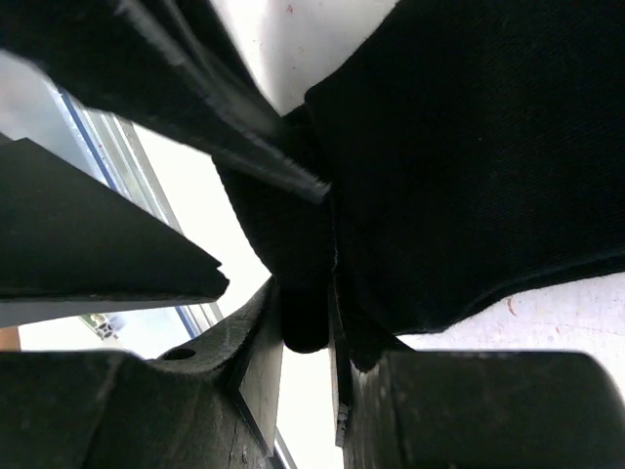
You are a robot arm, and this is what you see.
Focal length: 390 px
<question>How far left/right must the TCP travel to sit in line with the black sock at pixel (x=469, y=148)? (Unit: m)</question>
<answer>0.045 to the right</answer>
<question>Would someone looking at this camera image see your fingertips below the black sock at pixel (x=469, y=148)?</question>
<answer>yes</answer>
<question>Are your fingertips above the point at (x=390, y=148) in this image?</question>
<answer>no</answer>
